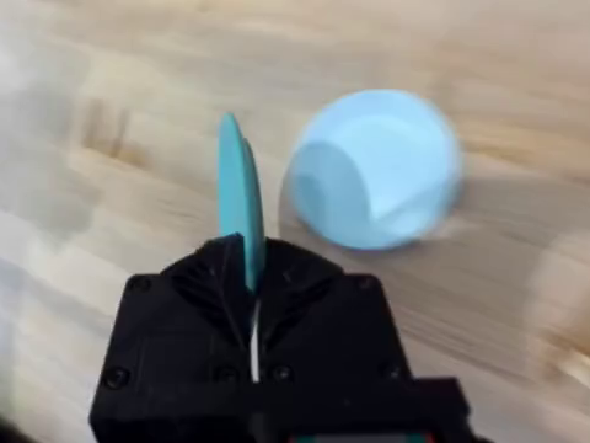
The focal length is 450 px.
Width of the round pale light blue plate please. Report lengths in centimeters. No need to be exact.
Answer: 12cm
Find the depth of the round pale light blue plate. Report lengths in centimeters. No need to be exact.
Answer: 32cm
